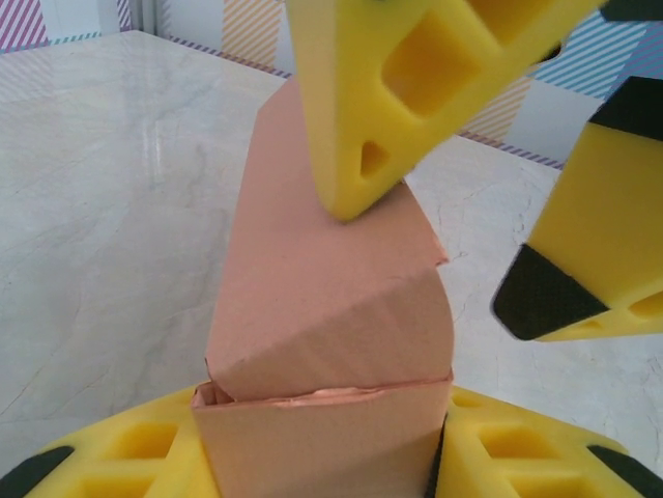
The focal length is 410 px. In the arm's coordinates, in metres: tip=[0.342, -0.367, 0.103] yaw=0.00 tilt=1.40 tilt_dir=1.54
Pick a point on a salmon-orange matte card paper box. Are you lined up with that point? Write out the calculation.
Salmon-orange matte card paper box: pixel (327, 305)
Spot straight below the gripper: (329, 404)
Error right in the image ≈ -0.009 m
Error up in the image ≈ -0.013 m, ignoring height (the point only appears above the landing spot because of the viewpoint)
Image right, in the arm's axes = (cos(yaw), sin(yaw)) = (cos(0.00), sin(0.00)) = (1.000, 0.000)
Image up, in the arm's axes = (-sin(yaw), cos(yaw)) = (0.000, 1.000)
Move = error right × image right + error up × image up = -0.009 × (1.000, 0.000) + (-0.013) × (0.000, 1.000) = (-0.009, -0.013) m
New position = tip + move = (0.342, -0.367) + (-0.009, -0.013) = (0.333, -0.380) m
Length of the move = √((-0.009)² + (-0.013)²) = 0.016 m
Lined up (within 0.02 m)? 0.016 < 0.02, so yes
